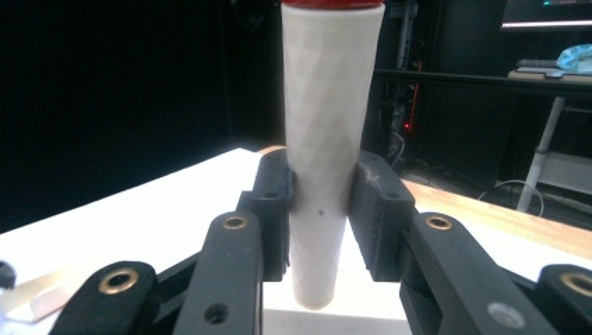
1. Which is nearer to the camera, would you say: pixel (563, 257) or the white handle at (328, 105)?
the white handle at (328, 105)
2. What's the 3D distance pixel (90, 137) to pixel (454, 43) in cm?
176.1 centimeters
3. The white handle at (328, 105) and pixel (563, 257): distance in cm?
33.5 centimeters
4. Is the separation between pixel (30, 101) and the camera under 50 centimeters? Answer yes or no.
no
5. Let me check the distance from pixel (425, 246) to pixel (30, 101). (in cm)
99.9 centimeters
